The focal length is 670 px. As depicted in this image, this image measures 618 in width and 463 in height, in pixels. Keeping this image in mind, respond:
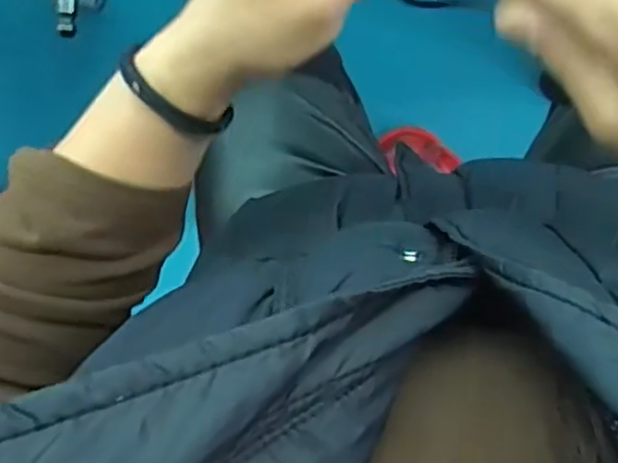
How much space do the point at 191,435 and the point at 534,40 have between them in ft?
0.53

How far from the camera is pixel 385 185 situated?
0.44m

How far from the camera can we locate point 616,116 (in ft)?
0.68

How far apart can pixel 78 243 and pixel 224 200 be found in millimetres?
246

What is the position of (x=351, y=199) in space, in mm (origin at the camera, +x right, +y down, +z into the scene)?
(30, -23, 439)

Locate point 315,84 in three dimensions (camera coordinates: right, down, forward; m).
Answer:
(0.008, -0.125, 0.558)

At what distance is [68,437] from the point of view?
0.457ft

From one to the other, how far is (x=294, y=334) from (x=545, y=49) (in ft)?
0.43

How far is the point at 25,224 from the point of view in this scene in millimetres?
302

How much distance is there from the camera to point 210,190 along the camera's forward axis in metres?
0.56

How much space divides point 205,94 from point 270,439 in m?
0.16

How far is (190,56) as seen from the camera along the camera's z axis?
0.897 ft

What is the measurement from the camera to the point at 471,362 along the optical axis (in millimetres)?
218

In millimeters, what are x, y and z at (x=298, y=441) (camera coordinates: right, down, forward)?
(0, 48, 172)

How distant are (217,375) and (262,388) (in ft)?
0.03

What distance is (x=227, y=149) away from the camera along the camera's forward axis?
0.55 meters

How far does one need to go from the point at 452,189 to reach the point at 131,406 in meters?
0.32

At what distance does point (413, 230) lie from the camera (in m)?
0.29
